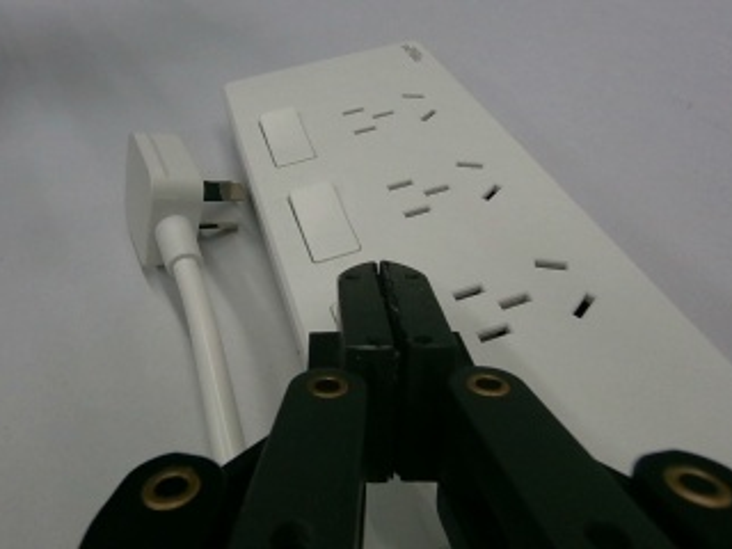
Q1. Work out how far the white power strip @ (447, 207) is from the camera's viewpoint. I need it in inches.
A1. 5.6 in

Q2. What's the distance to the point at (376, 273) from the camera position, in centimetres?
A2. 10.7 cm

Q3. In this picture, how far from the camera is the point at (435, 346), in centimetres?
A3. 7.4 cm

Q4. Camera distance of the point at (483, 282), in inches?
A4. 4.9 in

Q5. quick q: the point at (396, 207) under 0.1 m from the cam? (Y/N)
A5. N

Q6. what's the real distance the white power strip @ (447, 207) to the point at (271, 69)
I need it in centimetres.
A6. 15.3 cm

